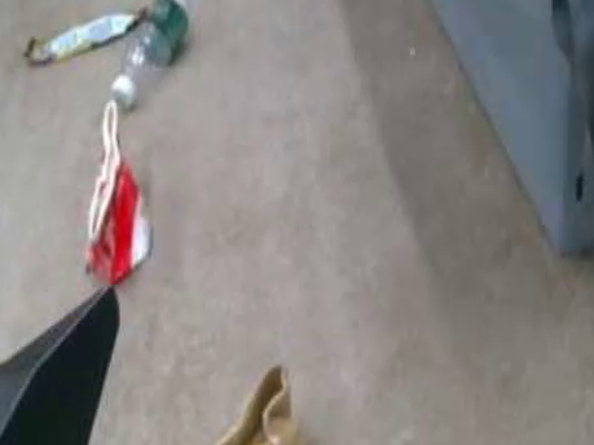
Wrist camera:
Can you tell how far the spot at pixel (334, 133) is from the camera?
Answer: Depth: 75.8 cm.
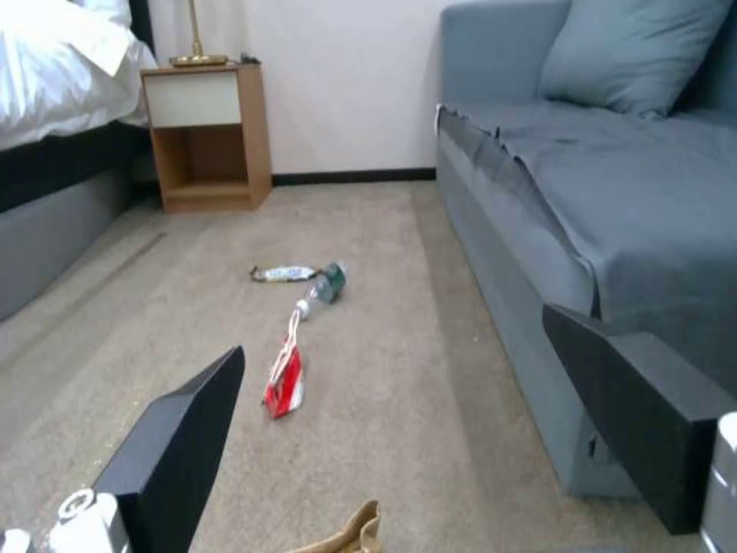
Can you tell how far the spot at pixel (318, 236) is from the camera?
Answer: Depth: 129.6 cm.
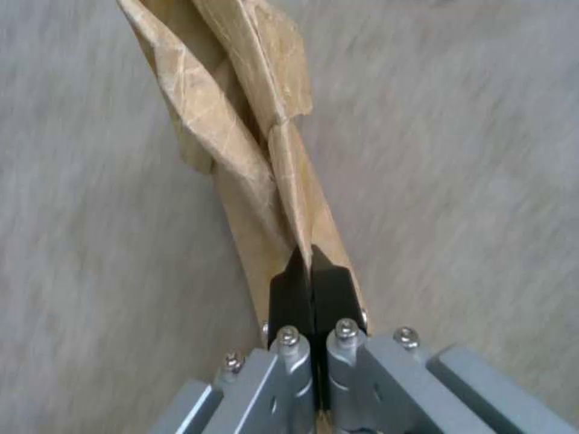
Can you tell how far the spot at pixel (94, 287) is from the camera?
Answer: Depth: 14.7 cm.
